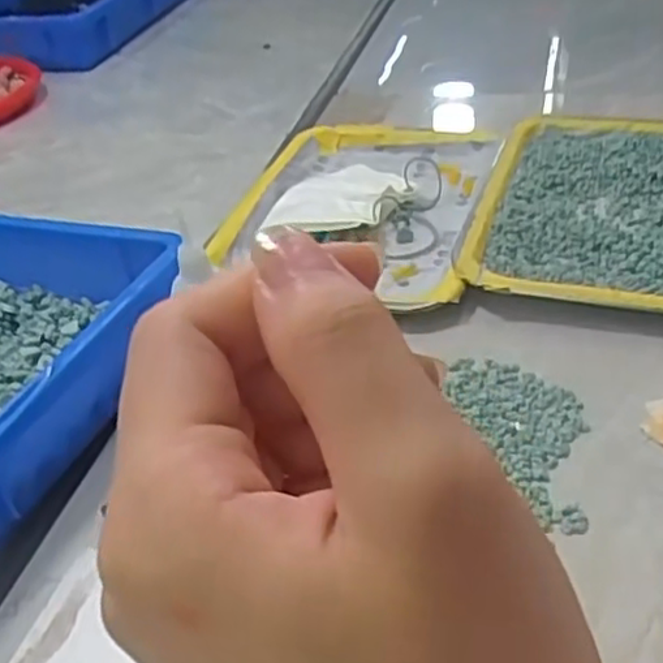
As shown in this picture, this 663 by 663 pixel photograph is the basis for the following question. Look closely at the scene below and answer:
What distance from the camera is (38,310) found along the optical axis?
1.761 feet

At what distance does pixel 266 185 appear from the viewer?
0.653 metres

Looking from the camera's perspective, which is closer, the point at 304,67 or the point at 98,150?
the point at 98,150

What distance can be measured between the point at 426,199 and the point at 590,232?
0.135m

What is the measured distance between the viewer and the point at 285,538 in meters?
0.112

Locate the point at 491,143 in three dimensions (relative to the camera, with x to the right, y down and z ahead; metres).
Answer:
(0.135, -0.158, 0.686)

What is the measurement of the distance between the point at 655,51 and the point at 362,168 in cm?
41.6

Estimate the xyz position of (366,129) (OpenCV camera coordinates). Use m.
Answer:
(0.032, -0.181, 0.731)

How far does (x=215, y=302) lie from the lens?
13.7 centimetres

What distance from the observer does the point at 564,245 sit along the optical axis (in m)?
0.551

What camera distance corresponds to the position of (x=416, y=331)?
50.3 centimetres

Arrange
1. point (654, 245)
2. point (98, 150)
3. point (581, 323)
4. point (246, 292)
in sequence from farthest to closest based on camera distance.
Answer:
point (98, 150)
point (654, 245)
point (581, 323)
point (246, 292)

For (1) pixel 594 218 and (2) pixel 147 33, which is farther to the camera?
(2) pixel 147 33

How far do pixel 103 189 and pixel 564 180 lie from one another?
39.2cm

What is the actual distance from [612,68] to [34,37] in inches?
27.10

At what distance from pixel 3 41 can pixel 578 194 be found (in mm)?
777

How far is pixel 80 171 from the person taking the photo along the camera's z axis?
29.92 inches

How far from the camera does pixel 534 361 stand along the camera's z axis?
0.468 m

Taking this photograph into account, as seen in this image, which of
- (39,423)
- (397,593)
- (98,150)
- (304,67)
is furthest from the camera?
(304,67)

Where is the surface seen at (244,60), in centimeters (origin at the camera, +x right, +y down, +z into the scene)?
(-10.4, -32.5, 98.7)

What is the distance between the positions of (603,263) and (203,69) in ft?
2.026

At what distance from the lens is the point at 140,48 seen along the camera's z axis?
3.655ft

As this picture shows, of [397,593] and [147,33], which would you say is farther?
[147,33]
